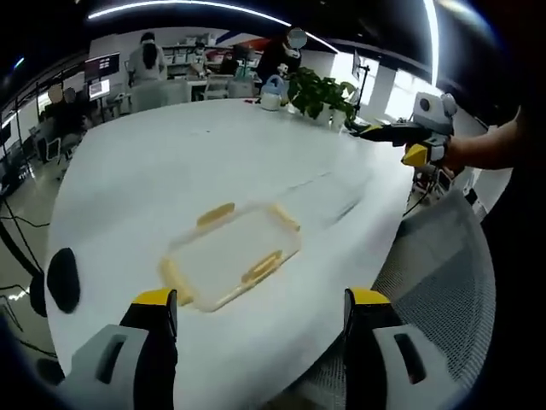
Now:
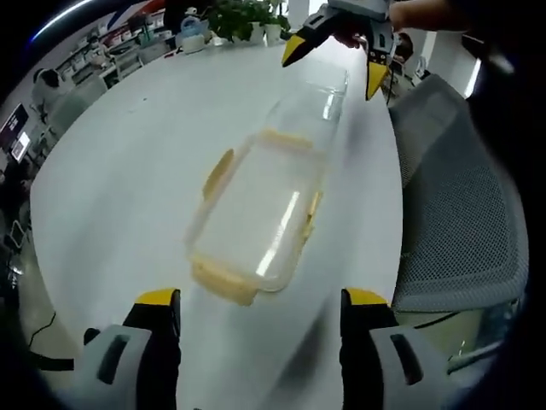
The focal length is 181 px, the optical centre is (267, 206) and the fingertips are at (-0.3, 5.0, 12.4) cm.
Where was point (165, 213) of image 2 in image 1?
[168, 220]
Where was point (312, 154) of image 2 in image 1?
[295, 235]
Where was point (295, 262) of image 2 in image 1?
[228, 299]
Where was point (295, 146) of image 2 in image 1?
[286, 225]
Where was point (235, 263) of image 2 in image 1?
[187, 274]
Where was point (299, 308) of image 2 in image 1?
[223, 335]
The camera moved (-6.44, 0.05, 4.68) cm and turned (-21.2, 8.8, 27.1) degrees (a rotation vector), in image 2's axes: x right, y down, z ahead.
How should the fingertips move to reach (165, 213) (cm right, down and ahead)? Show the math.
In image 1: (168, 220)
Lens distortion: noticeable, but triangulation still works here
With the camera's turn undone = (168, 220) rotated by (21.2, -8.8, -27.1) degrees = (134, 208)
Shift in x = 134 − 165 = -31 px
Pixels from centre = 134 − 267 = -133 px
Depth = (focal length × move right − pixels from centre × move ahead) / shift = (181 × (-6.44) − (-133) × 4.68) / (-31) = (-1165.64 − (-622.44)) / (-31) = -543.2 / (-31) = 17.5 cm
Right of the camera ≈ -11.2 cm
Down from the camera ≈ 0.8 cm
Offset = (right, down, depth) − fingertips = (-11.2, 0.8, 17.5) − (-0.3, 5.0, 12.4) = (-10.9, -4.2, 5.1) cm
Is that point where the fingertips would close? no
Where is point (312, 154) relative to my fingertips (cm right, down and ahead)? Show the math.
In image 1: (295, 235)
Lens distortion: small
With the camera's turn undone = (295, 235) rotated by (21.2, -8.8, -27.1) degrees = (262, 160)
Shift in x = 262 − 312 = -50 px
Pixels from centre = 262 − 267 = -5 px
Depth = (focal length × move right − pixels from centre × move ahead) / shift = (181 × (-6.44) − (-5) × 4.68) / (-50) = (-1165.64 − (-23.4)) / (-50) = -1142.24 / (-50) = 22.8 cm
Right of the camera ≈ 5.9 cm
Down from the camera ≈ -6.9 cm
Offset = (right, down, depth) − fingertips = (5.9, -6.9, 22.8) − (-0.3, 5.0, 12.4) = (6.2, -11.9, 10.4) cm
Is that point where the fingertips would close? no
